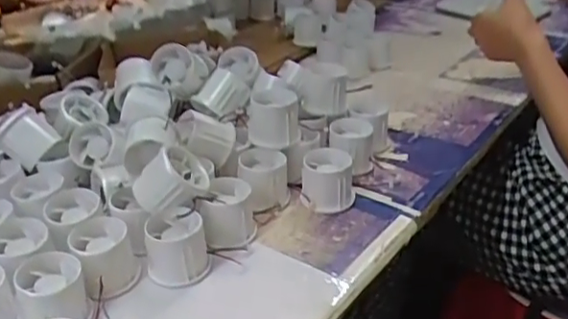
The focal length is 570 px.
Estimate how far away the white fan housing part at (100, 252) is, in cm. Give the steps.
Edge pixels: (88, 219), (119, 294)
True size ≈ 7.3 cm
Size in the image = √((119 − 88)² + (294 − 219)²) = 81 px
Distance = focal length × true size / size in the image = 570 × 7.3 / 81 = 51.4 cm
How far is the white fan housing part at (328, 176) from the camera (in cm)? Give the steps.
Edge pixels: (328, 147), (328, 213)
True size ≈ 7.1 cm
Size in the image = 213 − 147 = 66 px
Distance = focal length × true size / size in the image = 570 × 7.1 / 66 = 61.3 cm
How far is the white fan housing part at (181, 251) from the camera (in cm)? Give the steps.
Edge pixels: (177, 206), (177, 287)
True size ≈ 7.3 cm
Size in the image = 287 − 206 = 81 px
Distance = focal length × true size / size in the image = 570 × 7.3 / 81 = 51.4 cm
